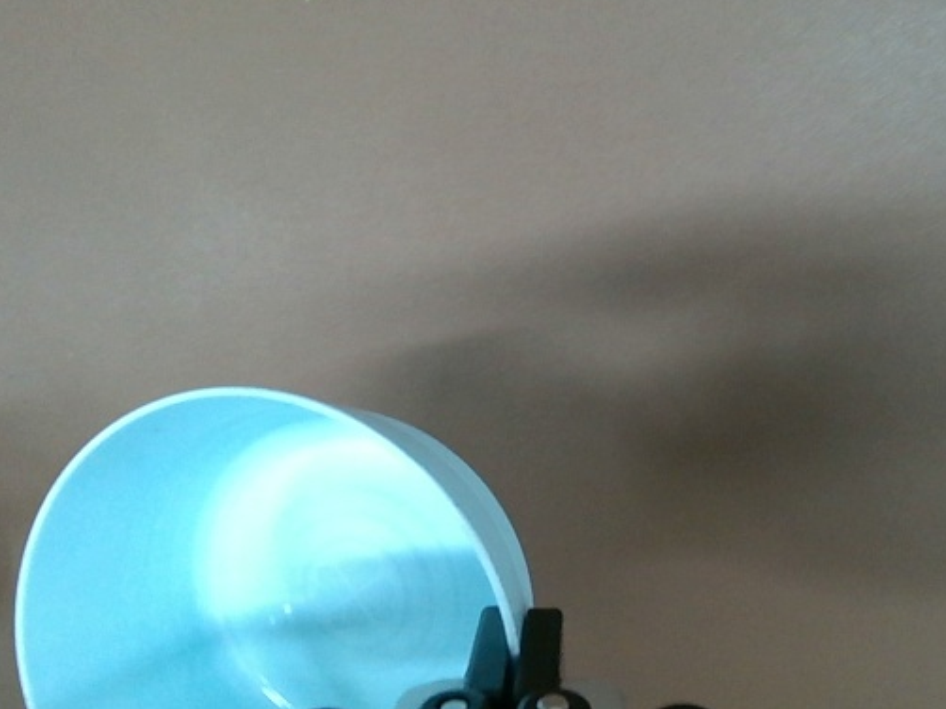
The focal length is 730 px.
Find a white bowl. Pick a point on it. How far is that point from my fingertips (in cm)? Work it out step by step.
Where the fingertips would meet: at (522, 647), depth ≈ 16.4 cm
White bowl: at (249, 559), depth ≈ 19.3 cm
Forward = object depth − fingertip depth = 19.3 − 16.4 = 2.9 cm
Right of the fingertips ≈ -7.5 cm
Down from the fingertips ≈ -1.3 cm
Straight-line distance = √(forward² + right² + down²) = √(2.9² + (-7.5)² + (-1.3)²) = 8.1 cm
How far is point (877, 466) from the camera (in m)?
0.256
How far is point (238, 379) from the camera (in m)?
0.343
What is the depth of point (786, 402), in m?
0.261
